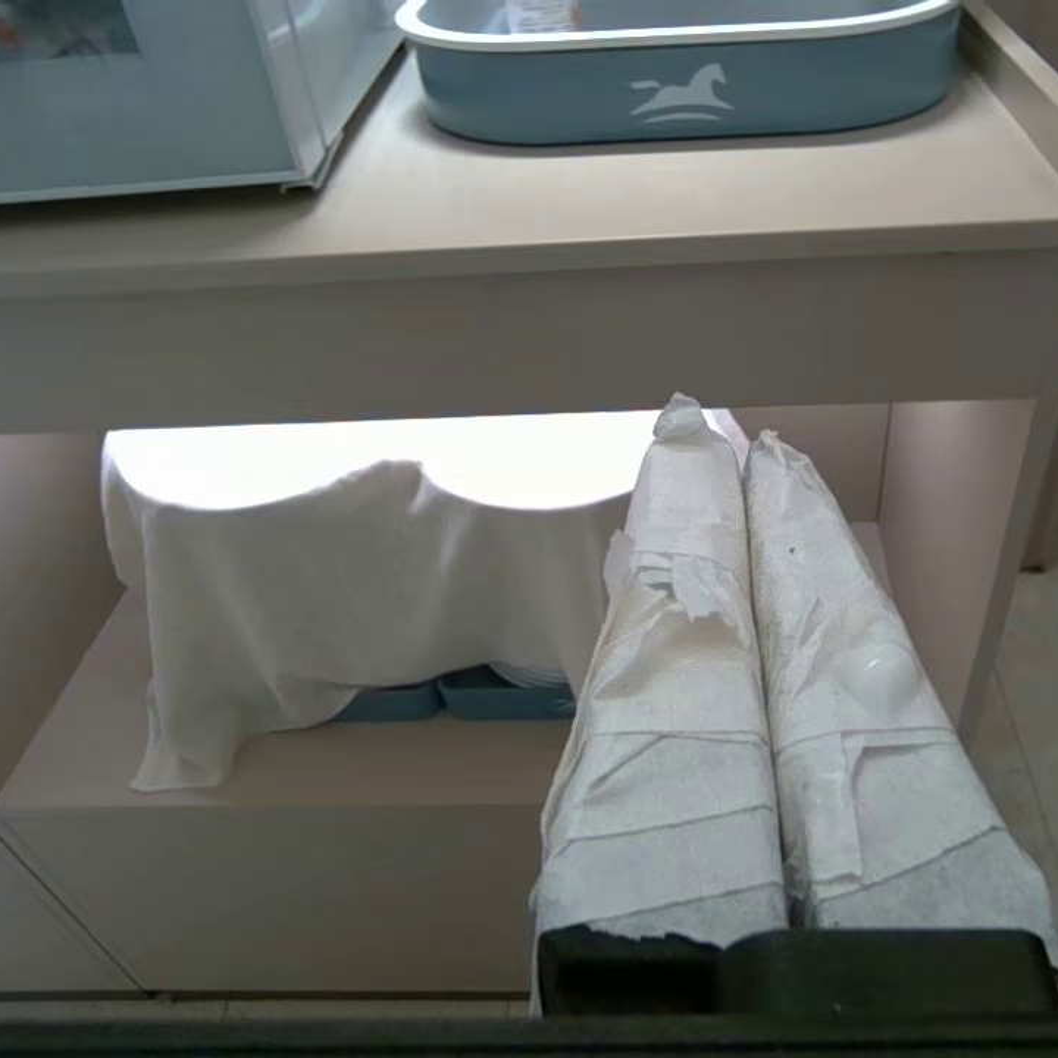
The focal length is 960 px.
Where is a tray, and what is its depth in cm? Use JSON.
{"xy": [681, 96], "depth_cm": 53.4}
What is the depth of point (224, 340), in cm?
50.4
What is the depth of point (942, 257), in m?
0.47
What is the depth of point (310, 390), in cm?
52.5
